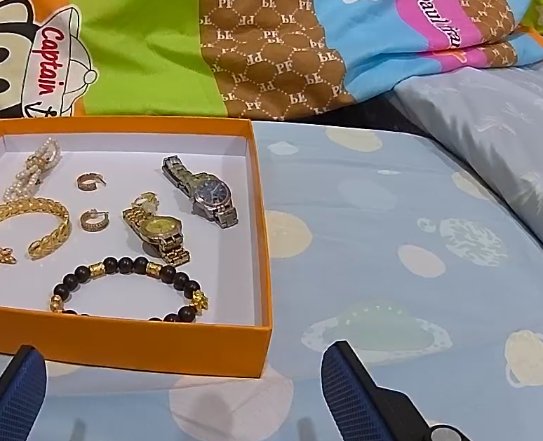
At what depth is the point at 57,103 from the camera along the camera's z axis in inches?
16.60

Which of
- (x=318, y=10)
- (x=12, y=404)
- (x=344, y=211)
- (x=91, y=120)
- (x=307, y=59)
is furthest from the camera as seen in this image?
(x=318, y=10)

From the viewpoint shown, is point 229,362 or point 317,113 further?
point 317,113

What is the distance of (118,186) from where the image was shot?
0.286 meters

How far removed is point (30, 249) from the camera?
0.700ft

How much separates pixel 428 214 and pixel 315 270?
11.2cm

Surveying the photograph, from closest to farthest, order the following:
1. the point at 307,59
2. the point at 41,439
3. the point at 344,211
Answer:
the point at 41,439
the point at 344,211
the point at 307,59

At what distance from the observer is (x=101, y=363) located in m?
0.163

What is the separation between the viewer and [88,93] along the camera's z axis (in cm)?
43.4

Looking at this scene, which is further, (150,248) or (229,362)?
(150,248)

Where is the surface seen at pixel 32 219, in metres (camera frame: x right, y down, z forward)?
(-0.149, -0.002, 0.244)

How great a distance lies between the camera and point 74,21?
0.419m

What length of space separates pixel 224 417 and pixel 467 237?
8.19 inches

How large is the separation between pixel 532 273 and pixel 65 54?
1.640 ft

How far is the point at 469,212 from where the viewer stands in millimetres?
307

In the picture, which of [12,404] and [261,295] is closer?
[12,404]

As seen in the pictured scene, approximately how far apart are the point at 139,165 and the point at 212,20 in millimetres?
247

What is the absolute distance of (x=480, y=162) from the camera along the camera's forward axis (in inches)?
13.62

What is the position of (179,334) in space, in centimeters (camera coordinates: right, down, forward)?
(-3.3, 4.2, 15.5)

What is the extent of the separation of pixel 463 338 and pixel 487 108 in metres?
0.295

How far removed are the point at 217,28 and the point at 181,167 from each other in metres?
0.256

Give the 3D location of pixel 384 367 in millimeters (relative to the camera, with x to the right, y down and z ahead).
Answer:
(53, 65, 185)

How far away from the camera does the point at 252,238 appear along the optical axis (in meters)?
0.247
